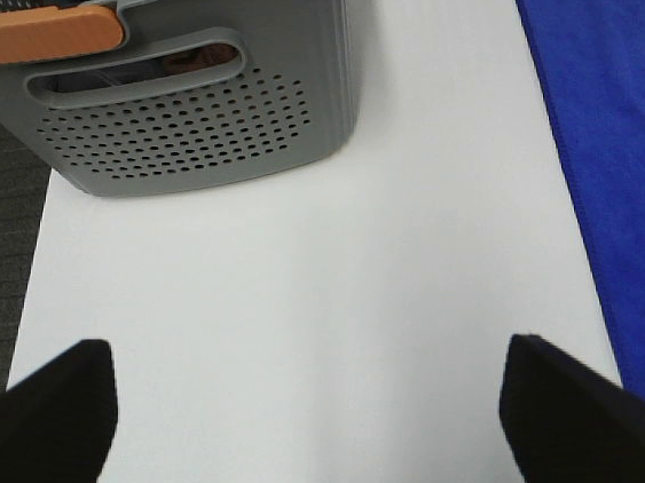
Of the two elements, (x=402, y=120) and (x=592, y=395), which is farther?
(x=402, y=120)

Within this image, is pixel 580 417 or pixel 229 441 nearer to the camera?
pixel 580 417

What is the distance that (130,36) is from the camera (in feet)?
0.88

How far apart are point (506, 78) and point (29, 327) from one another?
39.6cm

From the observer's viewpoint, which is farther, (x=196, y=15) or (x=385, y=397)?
(x=385, y=397)

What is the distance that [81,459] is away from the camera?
0.10 meters

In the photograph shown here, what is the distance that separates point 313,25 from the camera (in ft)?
0.99

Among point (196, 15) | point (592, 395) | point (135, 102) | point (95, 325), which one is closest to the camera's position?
point (592, 395)

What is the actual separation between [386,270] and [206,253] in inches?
5.09

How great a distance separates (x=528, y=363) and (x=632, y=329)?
0.28m

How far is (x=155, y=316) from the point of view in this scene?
1.279 ft

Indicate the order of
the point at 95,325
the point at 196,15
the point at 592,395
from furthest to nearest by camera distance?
the point at 95,325 > the point at 196,15 > the point at 592,395

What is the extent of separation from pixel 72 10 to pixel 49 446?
225 mm

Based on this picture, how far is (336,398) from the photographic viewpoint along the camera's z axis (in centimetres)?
35.1

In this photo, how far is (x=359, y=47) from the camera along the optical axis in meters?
0.47

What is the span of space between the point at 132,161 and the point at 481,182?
24.2cm

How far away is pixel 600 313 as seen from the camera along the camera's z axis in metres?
0.35

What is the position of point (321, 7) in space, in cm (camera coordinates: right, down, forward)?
(-0.1, -12.3, 29.6)

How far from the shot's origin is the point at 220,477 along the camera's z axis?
34.0cm

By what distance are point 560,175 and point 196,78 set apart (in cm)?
25.4

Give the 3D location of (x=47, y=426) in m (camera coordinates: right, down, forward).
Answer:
(-0.044, 0.030, 0.091)

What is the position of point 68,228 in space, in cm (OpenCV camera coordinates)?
(-19.4, -1.0, 42.9)

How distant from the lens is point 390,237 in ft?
1.29
